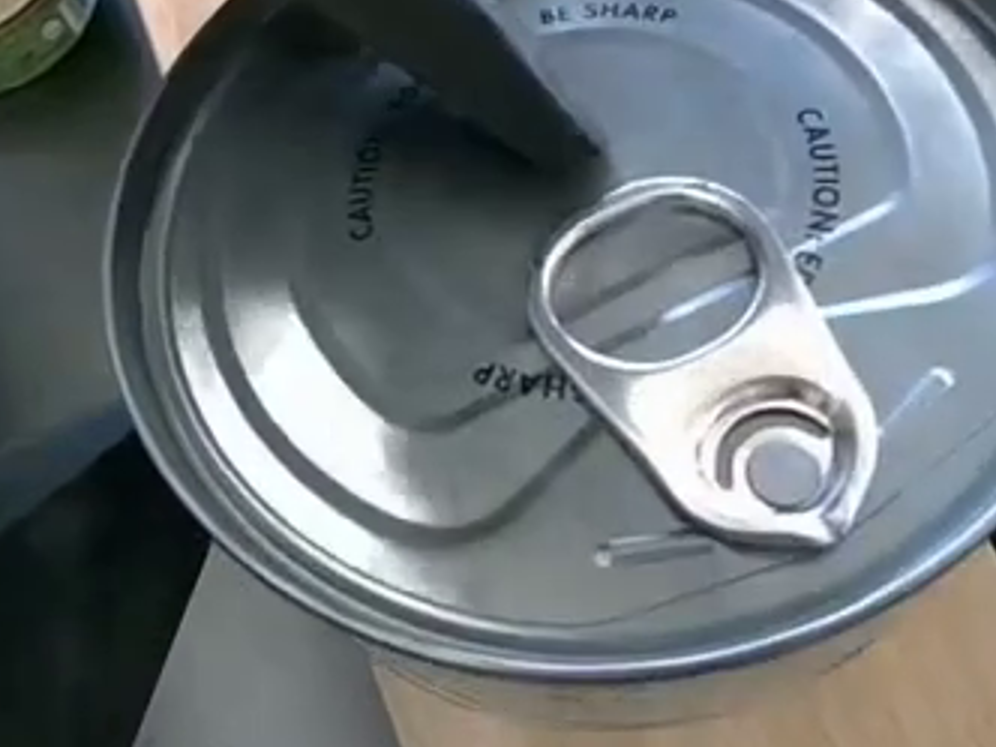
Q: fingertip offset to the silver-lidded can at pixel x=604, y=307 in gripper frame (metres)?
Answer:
0.00 meters to the left; 0.02 meters up; 0.01 meters back
